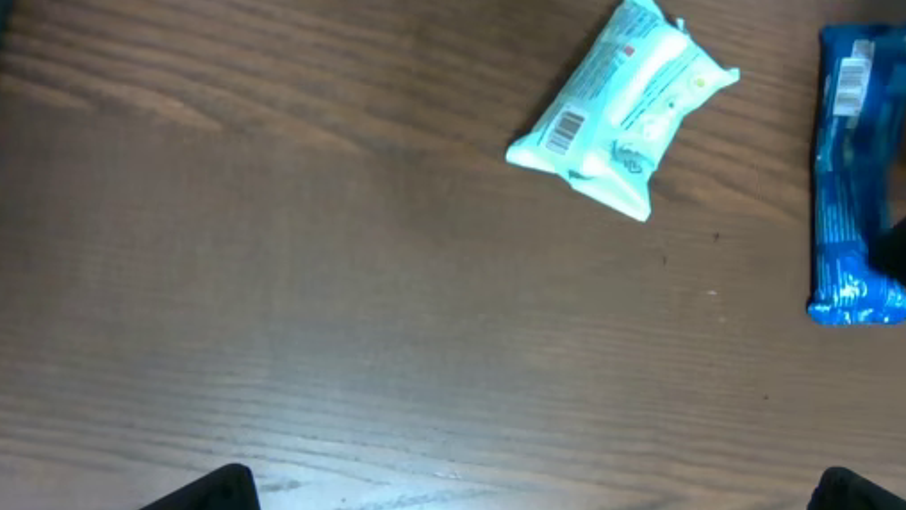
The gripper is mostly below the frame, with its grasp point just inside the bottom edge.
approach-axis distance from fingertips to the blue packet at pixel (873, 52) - 31.5 cm.
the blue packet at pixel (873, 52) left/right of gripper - Right.
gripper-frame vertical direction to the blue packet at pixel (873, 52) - Up.
